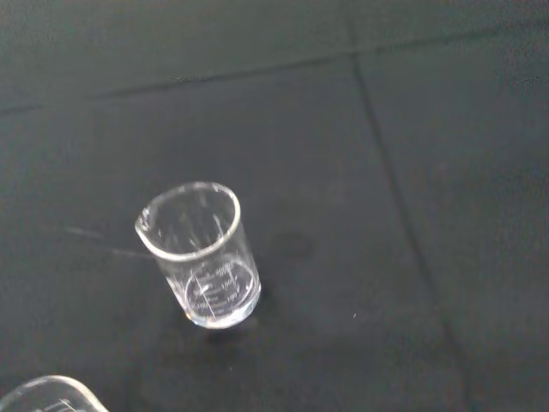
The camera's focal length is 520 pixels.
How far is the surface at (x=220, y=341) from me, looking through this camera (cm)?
39 cm

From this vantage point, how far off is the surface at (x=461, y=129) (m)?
0.50 m

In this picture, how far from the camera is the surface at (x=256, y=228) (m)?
0.46 m

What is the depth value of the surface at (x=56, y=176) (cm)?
55 cm

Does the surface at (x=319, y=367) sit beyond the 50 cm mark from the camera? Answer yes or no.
no

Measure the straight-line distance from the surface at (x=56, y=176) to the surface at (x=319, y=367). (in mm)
346 mm

